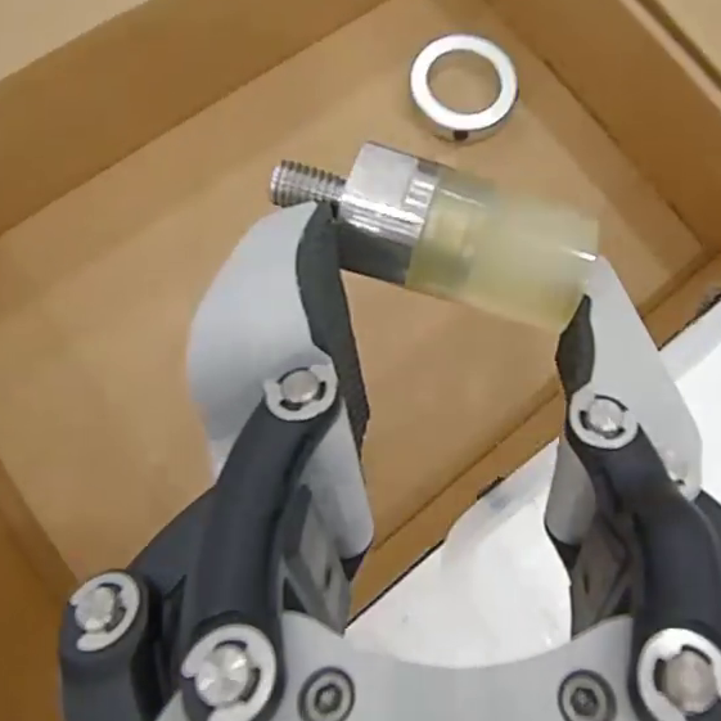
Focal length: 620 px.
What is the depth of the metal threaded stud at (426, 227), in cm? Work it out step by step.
True size ≈ 6.8 cm
Edges: (272, 176), (584, 280)
Apparent size = sqrt((584 - 272)^2 + (280 - 176)^2) = 329 px
Depth = focal length * true size / apparent size = 620 * 6.8 / 329 = 12.8 cm
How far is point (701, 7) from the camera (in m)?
0.328
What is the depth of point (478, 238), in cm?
12.1
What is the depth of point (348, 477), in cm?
9.2
